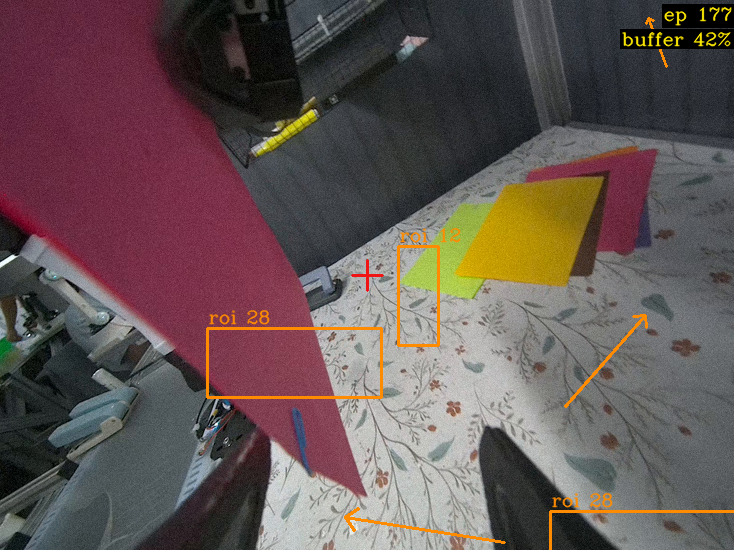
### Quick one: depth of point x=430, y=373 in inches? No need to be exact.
14 inches.

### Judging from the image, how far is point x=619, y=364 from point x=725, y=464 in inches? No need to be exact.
3 inches.

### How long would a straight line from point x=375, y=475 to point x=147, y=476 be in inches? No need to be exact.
17 inches.

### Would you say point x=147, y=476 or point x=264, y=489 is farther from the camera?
Point x=147, y=476.

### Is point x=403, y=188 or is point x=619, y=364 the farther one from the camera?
Point x=403, y=188.

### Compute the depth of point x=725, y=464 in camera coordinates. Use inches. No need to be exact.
7 inches.

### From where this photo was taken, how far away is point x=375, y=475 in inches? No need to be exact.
12 inches.

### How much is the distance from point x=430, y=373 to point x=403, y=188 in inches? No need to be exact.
19 inches.

